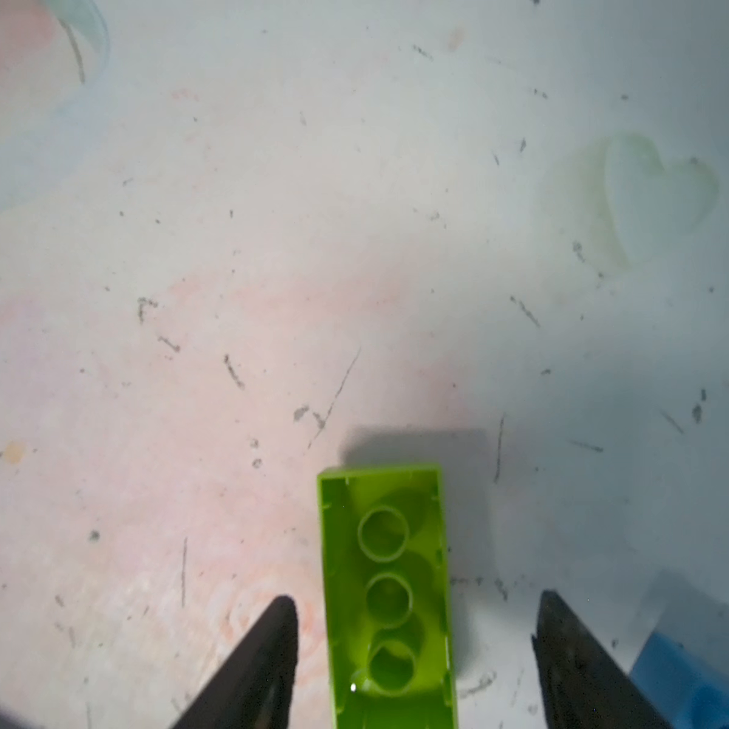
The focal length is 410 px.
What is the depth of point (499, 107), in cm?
11.9
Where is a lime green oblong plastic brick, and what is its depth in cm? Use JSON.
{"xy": [381, 512], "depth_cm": 10.6}
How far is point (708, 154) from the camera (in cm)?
11.9
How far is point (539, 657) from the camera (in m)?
0.096
